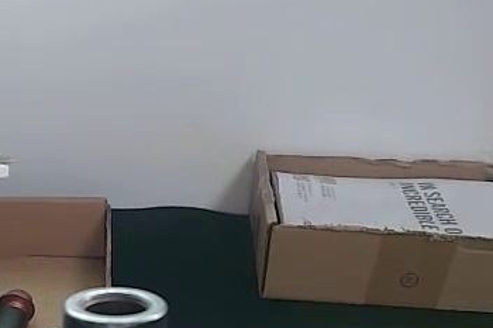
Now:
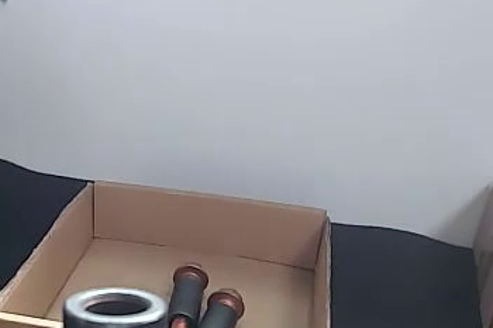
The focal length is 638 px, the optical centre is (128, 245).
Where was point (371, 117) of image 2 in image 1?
[138, 102]
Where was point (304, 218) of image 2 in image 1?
[86, 209]
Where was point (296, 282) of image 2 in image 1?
[86, 272]
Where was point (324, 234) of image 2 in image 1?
[107, 221]
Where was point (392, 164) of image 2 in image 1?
[165, 145]
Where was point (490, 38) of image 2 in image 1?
[230, 18]
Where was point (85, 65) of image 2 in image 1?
out of view
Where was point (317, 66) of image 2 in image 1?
[80, 57]
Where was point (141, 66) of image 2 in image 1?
out of view
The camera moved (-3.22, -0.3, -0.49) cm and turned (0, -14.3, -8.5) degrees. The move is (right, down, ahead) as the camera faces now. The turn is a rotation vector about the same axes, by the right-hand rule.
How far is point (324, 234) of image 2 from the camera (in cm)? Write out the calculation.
Match in image 1: (107, 221)
Lens distortion: small
Without the rotation = (107, 221) rotated by (0, 14.3, 8.5) degrees = (272, 230)
Parallax in x = 272 − 324 = -52 px
Pixels from centre = 272 − 128 = 144 px
Depth = (focal length × move right − pixels from centre × move ahead) / parallax = (638 × (-3.22) − 144 × (-0.49)) / (-52) = (-2054.36 − (-70.56)) / (-52) = -1983.8 / (-52) = 38.1 cm
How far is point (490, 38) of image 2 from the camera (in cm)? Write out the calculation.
Match in image 1: (230, 18)
Lens distortion: small
Without the rotation = (230, 18) rotated by (0, 14.3, 8.5) degrees = (440, 31)
Parallax in x = 440 − 490 = -50 px
Pixels from centre = 440 − 128 = 312 px
Depth = (focal length × move right − pixels from centre × move ahead) / parallax = (638 × (-3.22) − 312 × (-0.49)) / (-50) = (-2054.36 − (-152.88)) / (-50) = -1901.48 / (-50) = 38.0 cm
